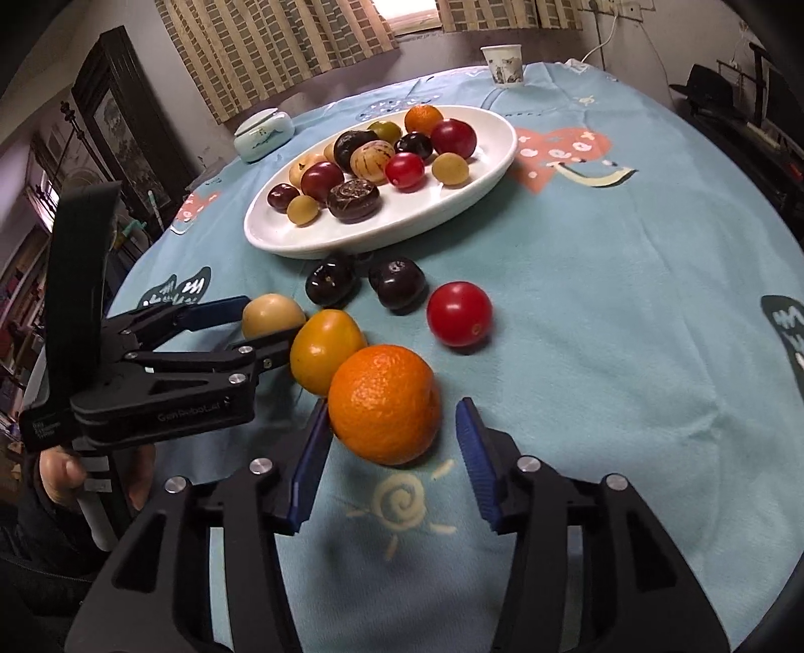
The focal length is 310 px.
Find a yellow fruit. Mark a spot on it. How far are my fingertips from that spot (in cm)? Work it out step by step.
Where the fingertips would meet: pixel (400, 413), depth ≈ 12.9 cm
Yellow fruit: pixel (325, 351), depth ≈ 13.4 cm
Forward = object depth − fingertip depth = 13.4 − 12.9 = 0.5 cm
Right of the fingertips ≈ -3.3 cm
Down from the fingertips ≈ -2.6 cm
Total distance = √(forward² + right² + down²) = √(0.5² + (-3.3)² + (-2.6)²) = 4.2 cm
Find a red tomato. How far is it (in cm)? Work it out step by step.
Location: (459, 313)
Opposite edges: (459, 281), (459, 349)
Span in the image = 349 − 281 = 68 px
Physical span ≈ 3.0 cm
Depth = focal length × physical span ÷ span in the image = 310 × 3.0 ÷ 68 = 13.7 cm
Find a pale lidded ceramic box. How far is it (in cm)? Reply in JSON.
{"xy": [265, 130], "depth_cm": 47.9}
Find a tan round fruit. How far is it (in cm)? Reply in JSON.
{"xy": [272, 315], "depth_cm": 16.0}
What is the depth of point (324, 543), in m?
0.11
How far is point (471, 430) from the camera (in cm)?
9.6
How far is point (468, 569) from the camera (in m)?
0.09
